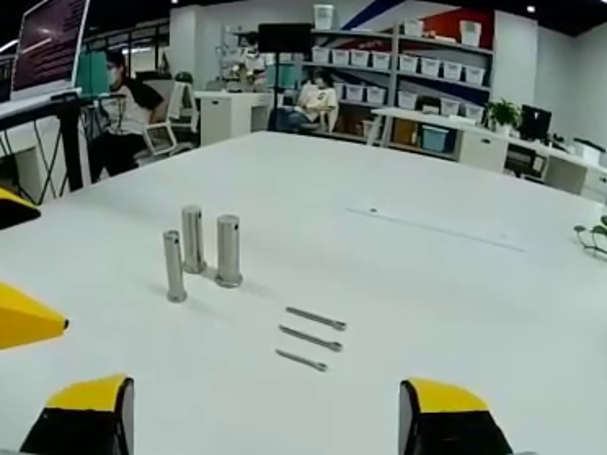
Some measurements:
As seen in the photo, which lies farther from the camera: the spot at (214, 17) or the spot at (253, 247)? spot at (214, 17)
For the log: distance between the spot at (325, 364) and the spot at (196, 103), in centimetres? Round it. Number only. 369
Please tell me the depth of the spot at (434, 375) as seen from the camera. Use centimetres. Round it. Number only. 23
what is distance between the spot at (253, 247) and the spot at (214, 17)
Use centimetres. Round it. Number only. 642
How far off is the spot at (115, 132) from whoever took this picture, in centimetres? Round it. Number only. 209
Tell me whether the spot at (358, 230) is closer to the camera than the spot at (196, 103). yes
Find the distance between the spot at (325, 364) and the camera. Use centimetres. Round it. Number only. 24
